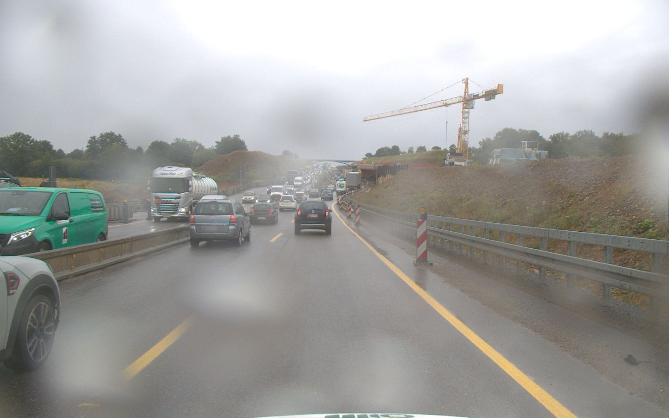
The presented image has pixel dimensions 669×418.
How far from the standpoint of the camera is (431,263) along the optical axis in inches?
589

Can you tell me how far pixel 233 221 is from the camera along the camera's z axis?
18836 millimetres

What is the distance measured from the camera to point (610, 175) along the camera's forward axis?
25773 mm

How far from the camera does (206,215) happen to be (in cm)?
1862

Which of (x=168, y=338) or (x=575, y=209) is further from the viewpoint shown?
(x=575, y=209)

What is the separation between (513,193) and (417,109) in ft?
71.9

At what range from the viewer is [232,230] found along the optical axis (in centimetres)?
1881

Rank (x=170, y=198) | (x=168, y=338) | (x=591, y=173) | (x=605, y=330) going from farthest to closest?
(x=170, y=198)
(x=591, y=173)
(x=605, y=330)
(x=168, y=338)

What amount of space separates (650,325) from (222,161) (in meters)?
14.0

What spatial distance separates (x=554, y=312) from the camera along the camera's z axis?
8.39 meters

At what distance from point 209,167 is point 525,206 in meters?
18.0

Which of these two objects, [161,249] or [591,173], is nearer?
[161,249]

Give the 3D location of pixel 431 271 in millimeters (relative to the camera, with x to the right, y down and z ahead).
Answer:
(2444, 1659, 14948)

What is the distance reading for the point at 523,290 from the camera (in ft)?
35.1

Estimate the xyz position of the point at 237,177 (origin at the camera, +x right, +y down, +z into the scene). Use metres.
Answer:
(-3.46, -0.90, 18.94)

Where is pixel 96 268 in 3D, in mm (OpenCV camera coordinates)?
(-5382, 1329, 12419)

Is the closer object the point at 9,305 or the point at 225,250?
the point at 9,305

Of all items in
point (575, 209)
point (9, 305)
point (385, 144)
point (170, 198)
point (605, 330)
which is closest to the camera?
point (9, 305)

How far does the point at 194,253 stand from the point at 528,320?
12428mm

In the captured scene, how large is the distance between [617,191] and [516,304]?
17313 millimetres

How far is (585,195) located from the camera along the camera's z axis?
84.8ft

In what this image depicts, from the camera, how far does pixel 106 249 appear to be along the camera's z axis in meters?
13.1

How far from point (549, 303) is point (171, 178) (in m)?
33.4
